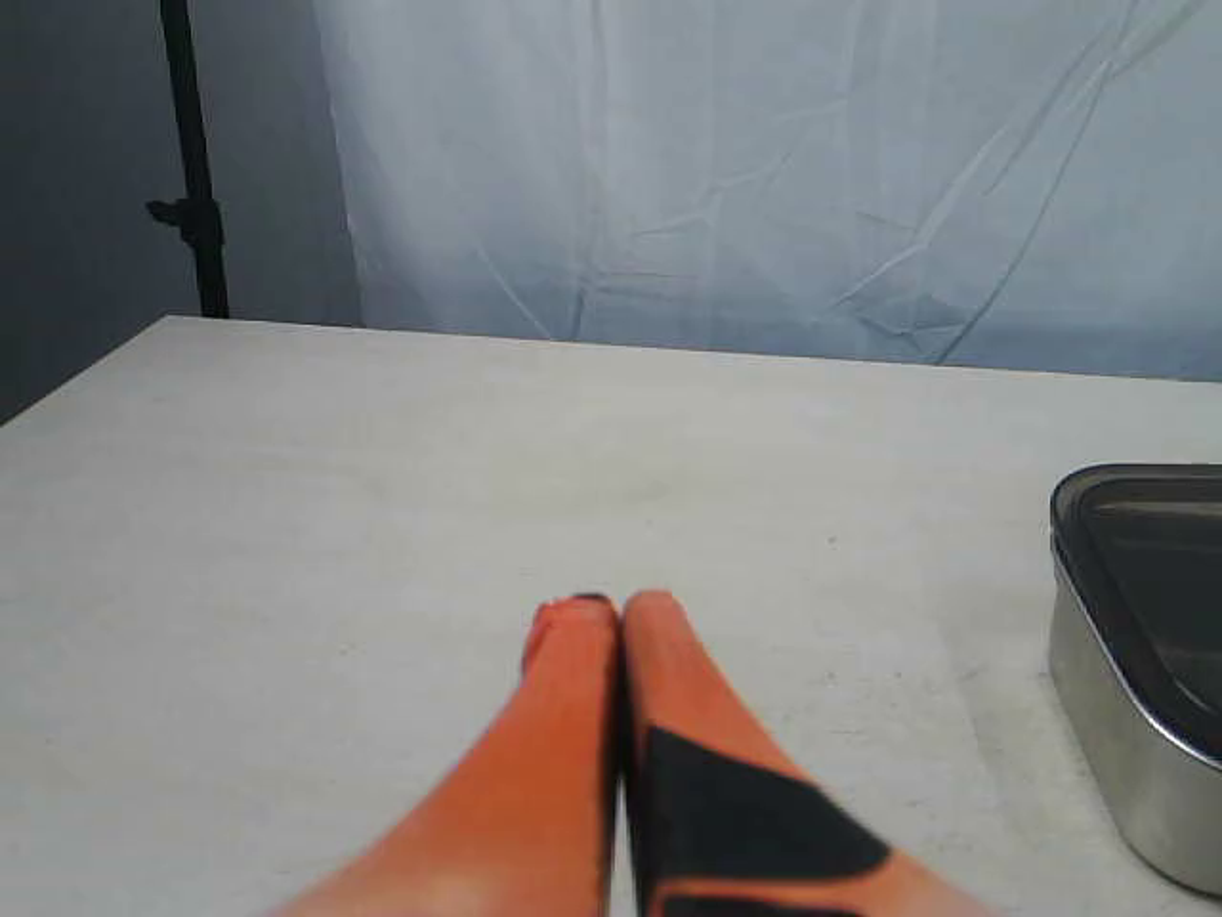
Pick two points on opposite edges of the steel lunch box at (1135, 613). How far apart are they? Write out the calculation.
Real size ≈ 15.8 cm
Edge pixels: (1135, 465), (1135, 851)
Apparent size = 851 - 465 = 386 px
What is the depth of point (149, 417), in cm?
58.6
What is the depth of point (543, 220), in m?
0.733
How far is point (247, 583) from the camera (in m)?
0.445
